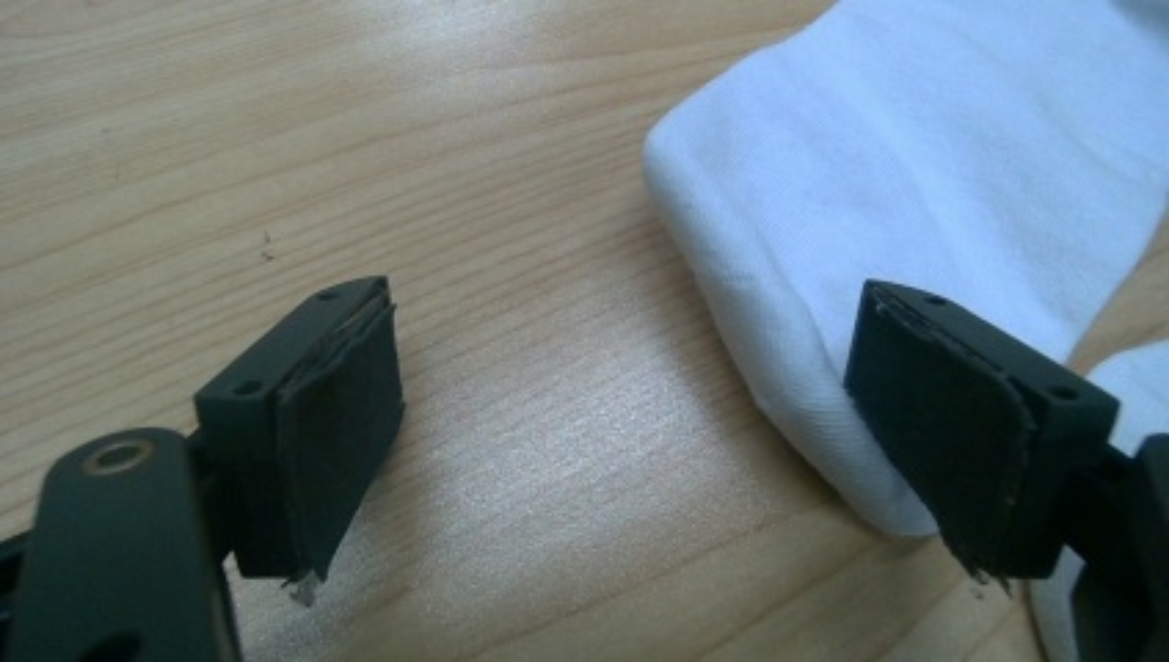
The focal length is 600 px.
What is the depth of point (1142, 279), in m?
0.117
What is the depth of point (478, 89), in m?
0.133
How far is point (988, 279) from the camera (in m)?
0.102
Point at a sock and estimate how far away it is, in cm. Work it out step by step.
Position in the image: (922, 150)
Edges: (750, 58), (1090, 322)
Apparent size = sqrt((1090 - 750)^2 + (322 - 58)^2) = 430 px
True size: about 8.2 cm
Distance = focal length * true size / apparent size = 600 * 8.2 / 430 = 11.4 cm
